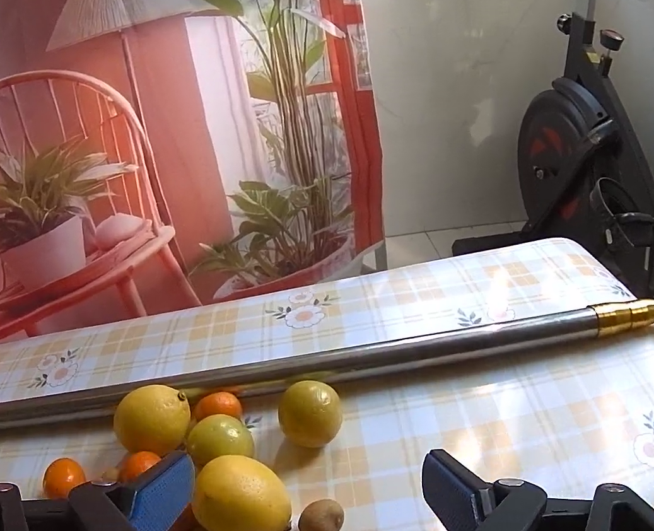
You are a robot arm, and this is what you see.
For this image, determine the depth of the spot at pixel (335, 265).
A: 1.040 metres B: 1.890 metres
A
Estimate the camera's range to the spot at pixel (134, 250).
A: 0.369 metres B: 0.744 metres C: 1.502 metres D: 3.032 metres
B
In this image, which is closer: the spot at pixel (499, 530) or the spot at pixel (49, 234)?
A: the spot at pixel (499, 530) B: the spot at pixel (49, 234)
A
